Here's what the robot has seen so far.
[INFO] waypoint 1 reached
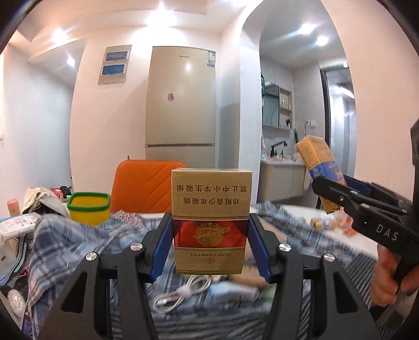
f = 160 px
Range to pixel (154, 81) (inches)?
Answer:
38.8
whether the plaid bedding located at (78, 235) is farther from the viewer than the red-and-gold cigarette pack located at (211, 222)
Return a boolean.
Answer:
True
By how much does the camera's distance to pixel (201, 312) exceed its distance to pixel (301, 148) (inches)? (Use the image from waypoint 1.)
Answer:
1.0
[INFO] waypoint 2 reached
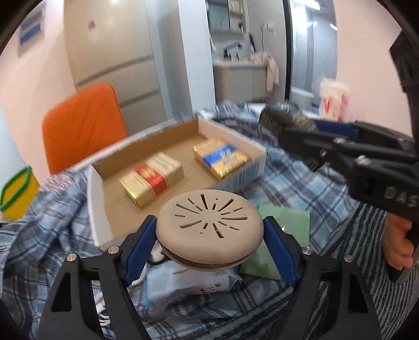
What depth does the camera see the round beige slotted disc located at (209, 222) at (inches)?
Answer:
4.1
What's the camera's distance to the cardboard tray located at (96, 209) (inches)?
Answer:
7.1
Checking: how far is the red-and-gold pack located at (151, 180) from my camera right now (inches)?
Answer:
8.6
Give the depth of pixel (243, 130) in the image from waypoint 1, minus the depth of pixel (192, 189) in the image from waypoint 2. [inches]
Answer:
44.8
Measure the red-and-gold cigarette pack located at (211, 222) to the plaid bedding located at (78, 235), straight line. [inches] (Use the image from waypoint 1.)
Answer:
8.2
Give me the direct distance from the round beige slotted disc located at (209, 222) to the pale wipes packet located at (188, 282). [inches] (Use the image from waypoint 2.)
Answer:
2.2
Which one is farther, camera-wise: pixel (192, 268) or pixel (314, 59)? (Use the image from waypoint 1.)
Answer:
pixel (314, 59)
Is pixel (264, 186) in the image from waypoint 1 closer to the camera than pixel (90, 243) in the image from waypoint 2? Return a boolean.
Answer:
False
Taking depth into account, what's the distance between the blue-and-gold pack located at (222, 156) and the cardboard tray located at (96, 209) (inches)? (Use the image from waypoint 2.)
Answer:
8.1
